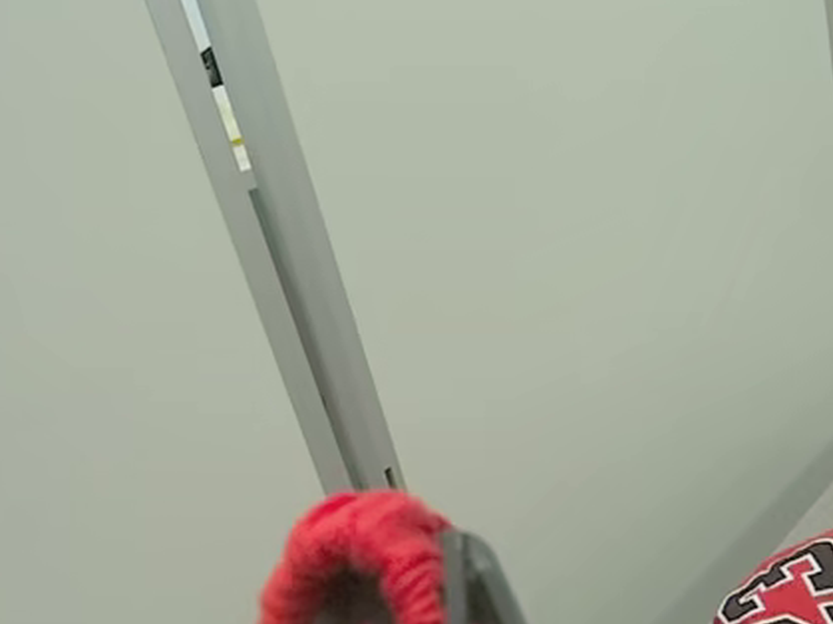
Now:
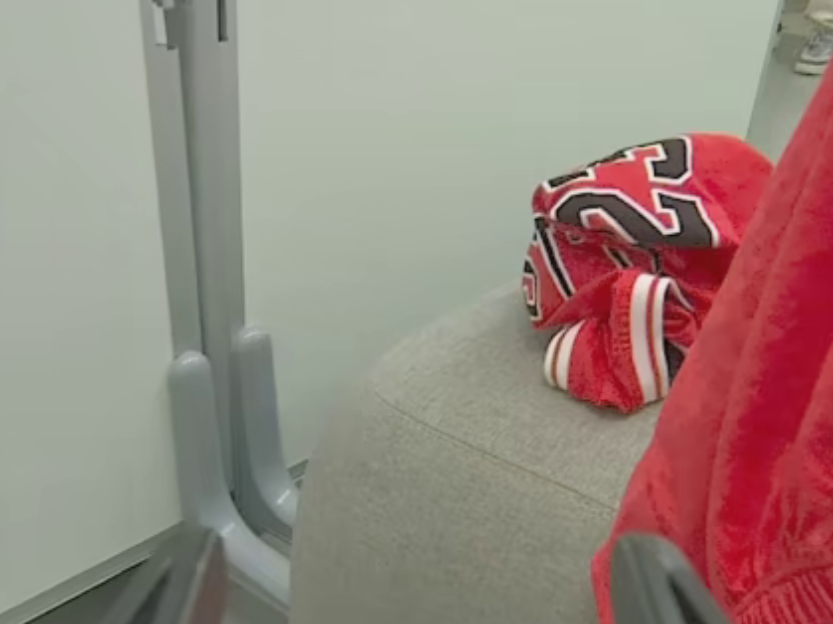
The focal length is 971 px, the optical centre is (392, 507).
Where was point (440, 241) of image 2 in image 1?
[613, 558]
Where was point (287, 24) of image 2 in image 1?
[439, 463]
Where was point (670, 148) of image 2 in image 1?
[820, 555]
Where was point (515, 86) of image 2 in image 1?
[637, 406]
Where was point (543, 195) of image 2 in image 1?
out of view
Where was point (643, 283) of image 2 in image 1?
out of view
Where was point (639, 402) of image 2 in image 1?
out of view
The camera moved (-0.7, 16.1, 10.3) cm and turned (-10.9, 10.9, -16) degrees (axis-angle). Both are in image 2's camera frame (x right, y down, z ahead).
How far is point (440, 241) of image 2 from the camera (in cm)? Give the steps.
Same point in image 1: (613, 558)
Lens distortion: small
Without the rotation = (613, 558) rotated by (10.9, -10.9, 16) degrees = (430, 408)
Shift in y = 408 − 241 = 167 px
Pixels from centre = 408 − 507 = -99 px
Depth = (focal length × move down − pixels from centre × move ahead) / shift = (971 × 16.1 − (-99) × 10.3) / 167 = (15633.1 − (-1019.7)) / 167 = 16652.8 / 167 = 99.7 cm
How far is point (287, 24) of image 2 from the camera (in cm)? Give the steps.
Same point in image 1: (439, 463)
Lens distortion: small
Without the rotation = (439, 463) rotated by (10.9, -10.9, 16) degrees = (291, 264)
Shift in y = 264 − 24 = 240 px
Pixels from centre = 264 − 507 = -243 px
Depth = (focal length × move down − pixels from centre × move ahead) / shift = (971 × 16.1 − (-243) × 10.3) / 240 = (15633.1 − (-2502.9)) / 240 = 18136 / 240 = 75.6 cm
